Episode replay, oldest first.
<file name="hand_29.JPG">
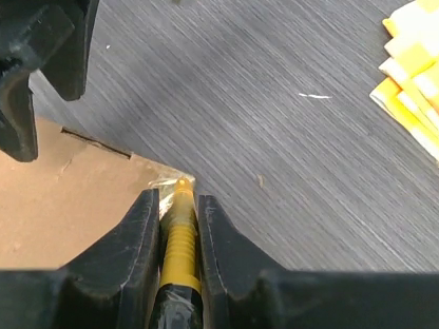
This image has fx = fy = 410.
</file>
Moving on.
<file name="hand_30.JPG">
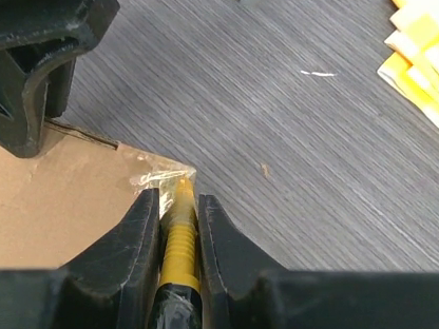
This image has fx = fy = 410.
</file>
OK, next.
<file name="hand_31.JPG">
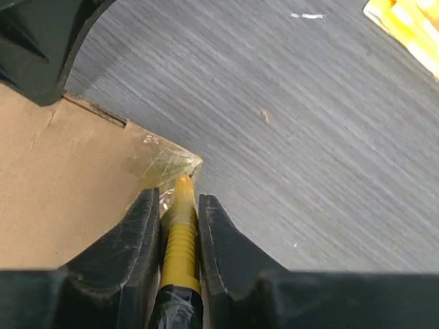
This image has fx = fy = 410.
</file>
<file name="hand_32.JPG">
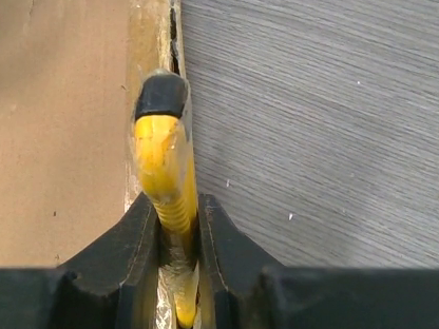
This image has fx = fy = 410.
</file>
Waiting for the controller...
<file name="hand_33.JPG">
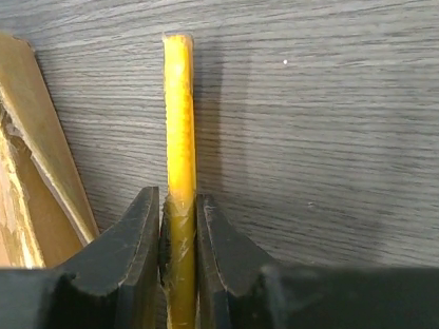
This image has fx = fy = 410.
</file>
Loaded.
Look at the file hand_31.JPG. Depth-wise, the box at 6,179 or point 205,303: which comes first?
Point 205,303
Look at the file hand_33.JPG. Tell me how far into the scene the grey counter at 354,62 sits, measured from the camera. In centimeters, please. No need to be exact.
Approx. 13 cm
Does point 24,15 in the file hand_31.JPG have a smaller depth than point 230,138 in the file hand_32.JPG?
Yes
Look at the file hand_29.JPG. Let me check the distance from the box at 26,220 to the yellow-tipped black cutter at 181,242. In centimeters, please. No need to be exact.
Approx. 17 cm
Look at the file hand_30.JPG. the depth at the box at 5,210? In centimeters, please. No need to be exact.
Approx. 20 cm
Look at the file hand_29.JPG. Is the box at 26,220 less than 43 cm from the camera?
Yes
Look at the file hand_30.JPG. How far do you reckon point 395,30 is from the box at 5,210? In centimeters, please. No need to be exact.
Approx. 27 cm
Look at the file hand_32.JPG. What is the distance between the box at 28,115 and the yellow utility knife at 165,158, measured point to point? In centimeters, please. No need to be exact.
Approx. 14 cm
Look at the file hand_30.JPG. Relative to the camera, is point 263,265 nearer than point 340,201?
Yes
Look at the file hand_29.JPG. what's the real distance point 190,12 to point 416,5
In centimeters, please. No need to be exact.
Approx. 17 cm
